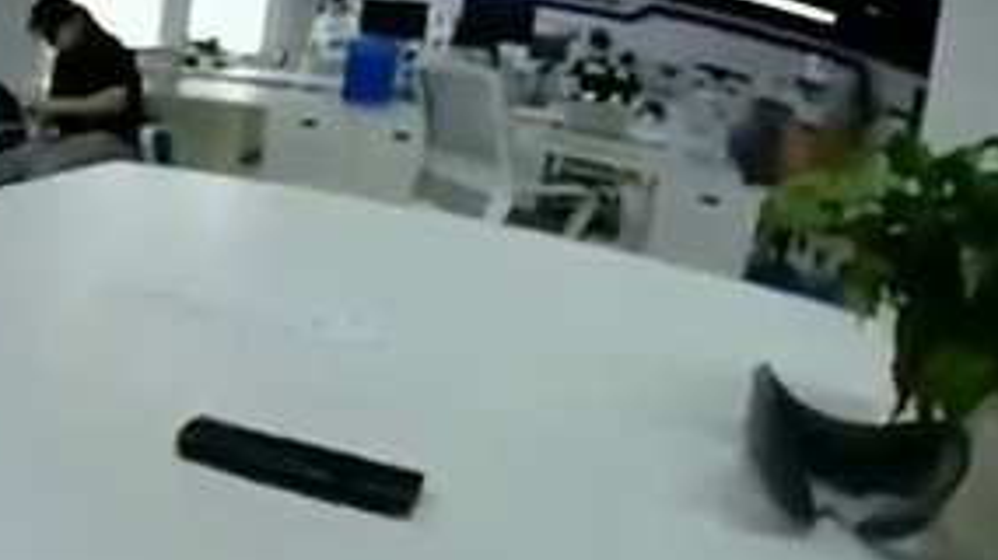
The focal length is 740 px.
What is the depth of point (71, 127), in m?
2.474
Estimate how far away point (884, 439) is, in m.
0.448
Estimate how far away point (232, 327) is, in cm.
62.2
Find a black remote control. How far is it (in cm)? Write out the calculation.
Location: (260, 456)
Endpoints: (179, 436), (420, 498)
Size in pixels = sqrt((420 - 179)^2 + (498 - 436)^2) = 249 px
True size: about 14.9 cm
Depth = focal length * true size / size in pixels = 740 * 14.9 / 249 = 44.3 cm
